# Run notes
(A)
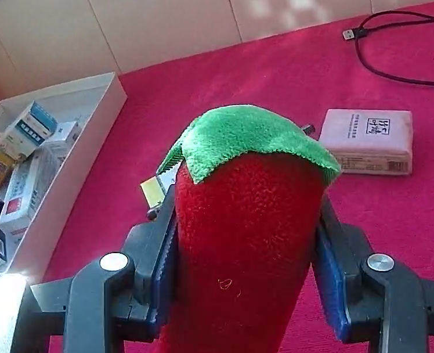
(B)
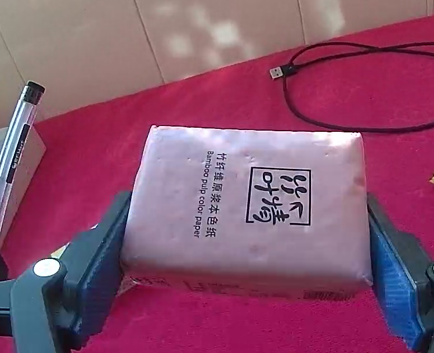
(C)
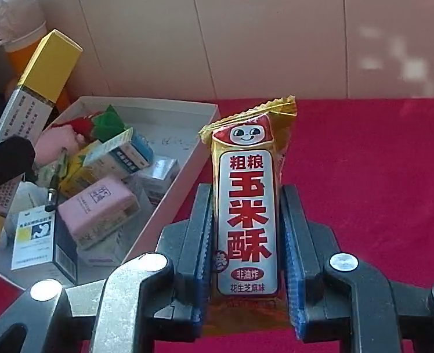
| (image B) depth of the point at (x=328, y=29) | 428 mm |
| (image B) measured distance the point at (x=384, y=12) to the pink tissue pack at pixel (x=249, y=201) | 443 mm |
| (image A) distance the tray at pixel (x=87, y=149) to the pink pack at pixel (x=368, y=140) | 286 mm |
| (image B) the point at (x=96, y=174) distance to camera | 363 mm |
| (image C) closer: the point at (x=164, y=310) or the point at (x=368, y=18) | The point at (x=164, y=310) |
